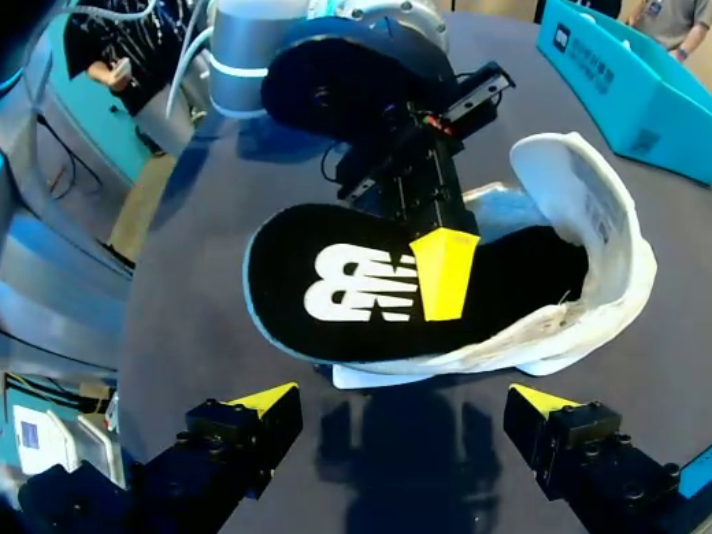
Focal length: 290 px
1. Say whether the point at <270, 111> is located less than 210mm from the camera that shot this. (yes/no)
yes
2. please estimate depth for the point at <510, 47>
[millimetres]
392mm or so.
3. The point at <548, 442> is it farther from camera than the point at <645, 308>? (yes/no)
no
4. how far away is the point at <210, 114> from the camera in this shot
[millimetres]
Its depth is about 422mm.
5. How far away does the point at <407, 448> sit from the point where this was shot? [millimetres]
Close to 177mm.
